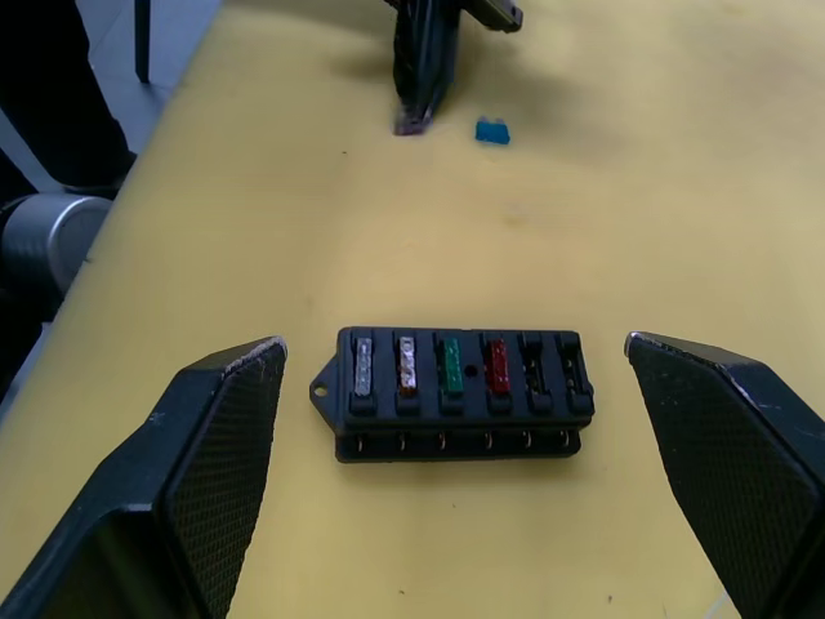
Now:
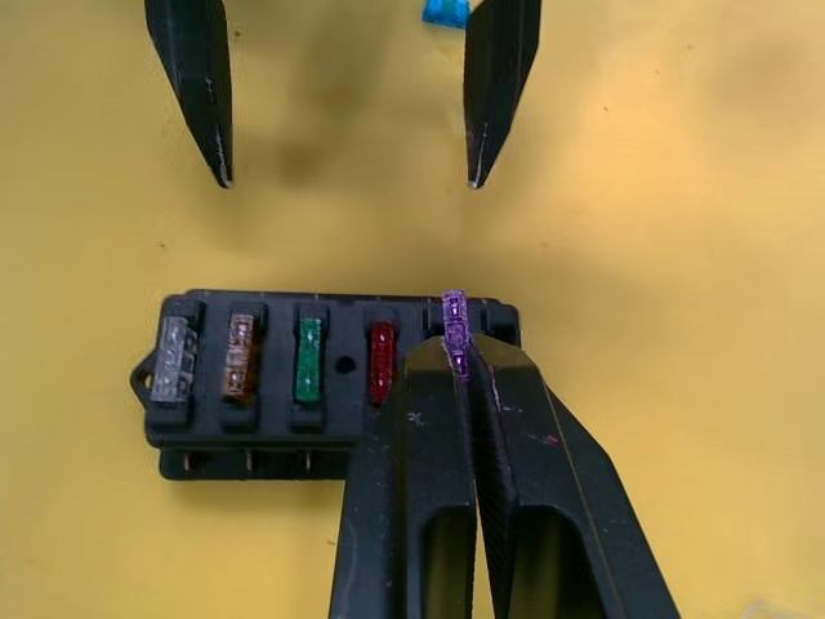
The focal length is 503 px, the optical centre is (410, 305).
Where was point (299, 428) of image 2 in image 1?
[447, 413]
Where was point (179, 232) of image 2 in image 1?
[323, 287]
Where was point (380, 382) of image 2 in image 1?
[500, 379]
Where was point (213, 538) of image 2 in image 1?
[371, 505]
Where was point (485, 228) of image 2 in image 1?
[535, 284]
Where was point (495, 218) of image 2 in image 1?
[542, 277]
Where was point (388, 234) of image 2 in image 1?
[469, 288]
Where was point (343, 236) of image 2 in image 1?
[438, 290]
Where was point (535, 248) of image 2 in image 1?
[571, 298]
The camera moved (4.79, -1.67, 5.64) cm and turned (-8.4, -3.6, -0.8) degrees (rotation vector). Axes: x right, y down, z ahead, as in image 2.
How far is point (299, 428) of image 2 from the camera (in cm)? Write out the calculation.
Match in image 1: (447, 413)
Lens distortion: small
Corrected for the turn = (447, 413) rotated by (8.4, 3.6, 0.8) degrees = (477, 339)
Shift in x = 477 - 299 = 178 px
Pixels from centre = 477 - 410 = 67 px
Depth = (focal length * move right - pixels from centre * move ahead) / shift = (503 * 4.79 - 67 * 5.64) / 178 = (2409.37 - 377.88) / 178 = 2031.49 / 178 = 11.4 cm
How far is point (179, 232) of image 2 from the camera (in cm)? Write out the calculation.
Match in image 1: (323, 287)
Lens distortion: small
Corrected for the turn = (323, 287) rotated by (8.4, 3.6, 0.8) degrees = (355, 212)
Shift in x = 355 - 179 = 176 px
Pixels from centre = 355 - 410 = -55 px
Depth = (focal length * move right - pixels from centre * move ahead) / shift = (503 * 4.79 - (-55) * 5.64) / 176 = (2409.37 - (-310.2)) / 176 = 2719.57 / 176 = 15.5 cm
